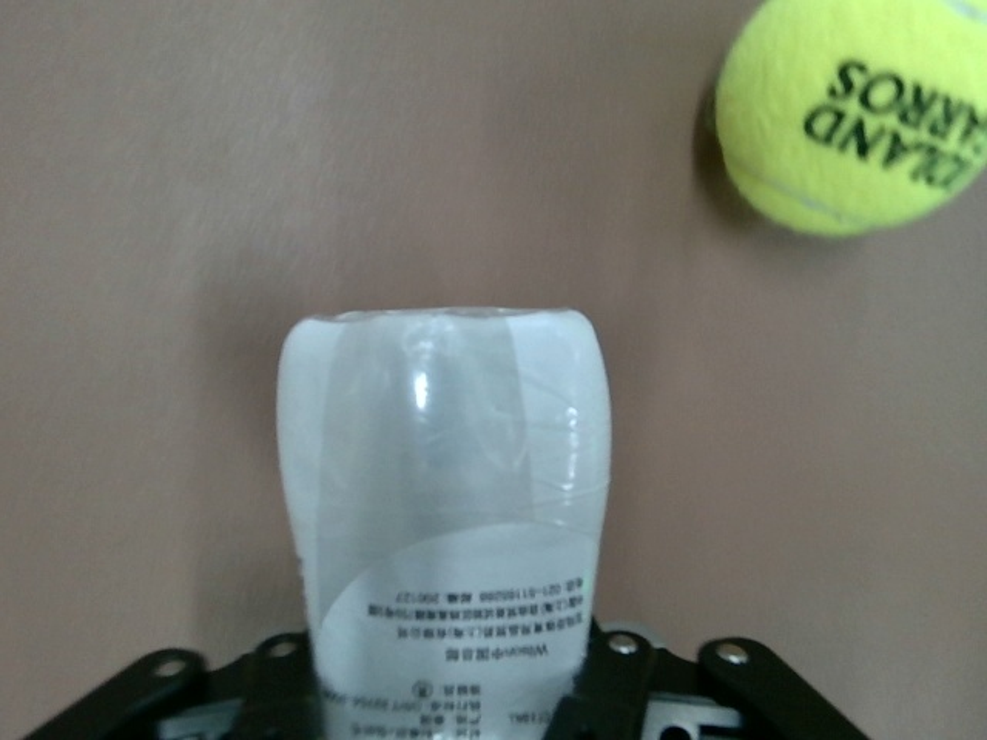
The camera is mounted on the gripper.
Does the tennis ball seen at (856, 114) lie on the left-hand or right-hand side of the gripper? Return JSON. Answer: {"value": "right"}
